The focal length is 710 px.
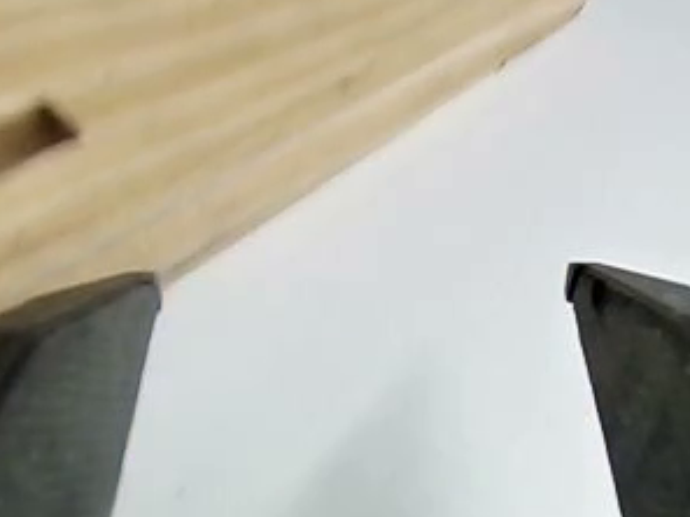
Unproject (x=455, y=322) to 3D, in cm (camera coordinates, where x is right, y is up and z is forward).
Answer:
(2.4, -1.4, 15.3)

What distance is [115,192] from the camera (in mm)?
134

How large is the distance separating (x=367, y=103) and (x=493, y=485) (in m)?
0.087

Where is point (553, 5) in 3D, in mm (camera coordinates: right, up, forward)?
(66, 79, 213)

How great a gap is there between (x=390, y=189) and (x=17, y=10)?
9.5cm

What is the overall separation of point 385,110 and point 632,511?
114 millimetres

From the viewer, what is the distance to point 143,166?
0.138m

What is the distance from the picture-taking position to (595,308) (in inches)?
3.65

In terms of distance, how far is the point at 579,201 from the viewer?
18.1cm

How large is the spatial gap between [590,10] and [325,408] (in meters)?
0.179

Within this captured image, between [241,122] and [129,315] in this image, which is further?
[241,122]

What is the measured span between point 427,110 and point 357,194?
36 mm

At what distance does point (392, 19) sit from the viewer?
17.9 centimetres

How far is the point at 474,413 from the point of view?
0.461 ft

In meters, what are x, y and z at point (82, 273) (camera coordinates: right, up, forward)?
(-0.047, -0.002, 0.132)

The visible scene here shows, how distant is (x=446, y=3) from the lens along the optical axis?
0.613 ft

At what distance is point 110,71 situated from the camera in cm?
15.3

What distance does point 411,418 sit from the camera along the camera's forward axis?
138mm

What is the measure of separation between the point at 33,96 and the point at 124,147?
0.078ft

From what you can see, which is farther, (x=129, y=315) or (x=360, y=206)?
(x=360, y=206)
